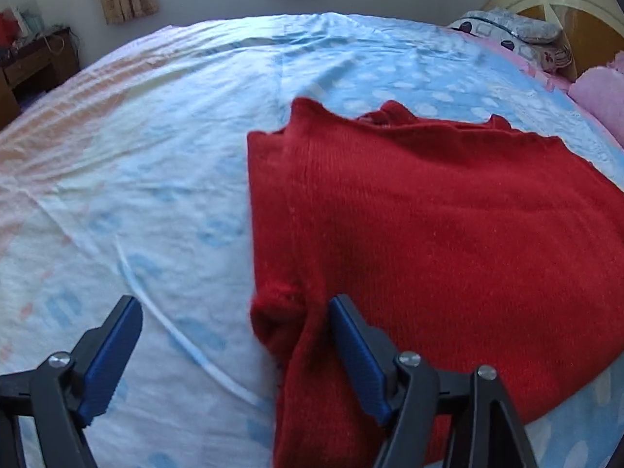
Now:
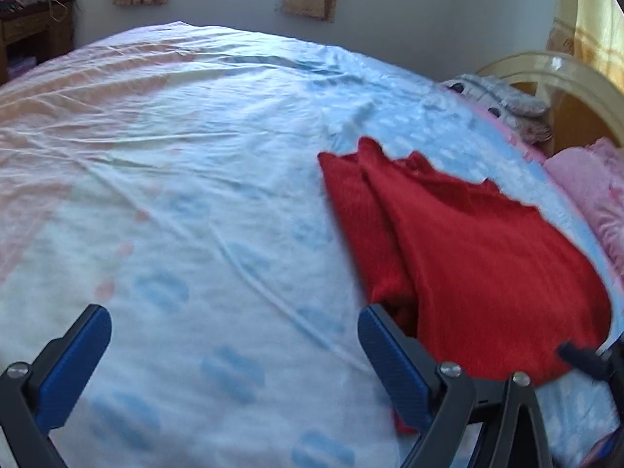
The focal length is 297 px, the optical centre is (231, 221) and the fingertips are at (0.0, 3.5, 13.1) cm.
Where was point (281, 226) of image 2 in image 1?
[187, 227]
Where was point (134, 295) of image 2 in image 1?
[43, 312]
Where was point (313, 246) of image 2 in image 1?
[218, 245]
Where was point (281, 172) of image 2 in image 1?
[211, 165]
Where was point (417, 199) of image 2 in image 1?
[364, 161]
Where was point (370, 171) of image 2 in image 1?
[292, 140]
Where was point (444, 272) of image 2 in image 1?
[376, 261]
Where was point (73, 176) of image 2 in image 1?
[27, 213]
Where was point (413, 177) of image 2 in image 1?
[375, 132]
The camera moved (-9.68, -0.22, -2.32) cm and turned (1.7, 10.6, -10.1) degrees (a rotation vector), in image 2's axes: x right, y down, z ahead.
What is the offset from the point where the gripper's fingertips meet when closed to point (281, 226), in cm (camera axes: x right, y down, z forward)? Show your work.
In image 1: (187, 227)
Lens distortion: small
Corrected for the turn = (187, 227) rotated by (-1.7, -10.6, 10.1) degrees = (128, 223)
Disparity in x = 128 - 281 = -153 px
Pixels from centre = 128 - 231 = -103 px
Depth = (focal length * move right - pixels from centre * move ahead) / disparity = (297 * (-9.68) - (-103) * (-2.32)) / (-153) = (-2874.96 - 238.96) / (-153) = -3113.92 / (-153) = 20.4 cm
Right of the camera = (x - centre x) * depth / focal length = (281 - 231) * 20.4 / 297 = 3.4 cm
Down from the camera = (y - centre y) * depth / focal length = (226 - 221) * 20.4 / 297 = 0.3 cm
Offset = (right, down, depth) - fingertips = (3.4, 0.3, 20.4) - (0.0, 3.5, 13.1) = (3.4, -3.2, 7.3) cm
Would the fingertips close on that exact spot? no
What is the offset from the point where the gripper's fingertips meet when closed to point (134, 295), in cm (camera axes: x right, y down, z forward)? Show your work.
In image 1: (43, 312)
Lens distortion: too large to triangulate
Depth ≈ 14.7 cm
Right of the camera ≈ -5.1 cm
Down from the camera ≈ 3.9 cm
Offset = (right, down, depth) - fingertips = (-5.1, 3.9, 14.7) - (0.0, 3.5, 13.1) = (-5.1, 0.4, 1.6) cm
Would the fingertips close on that exact spot? no
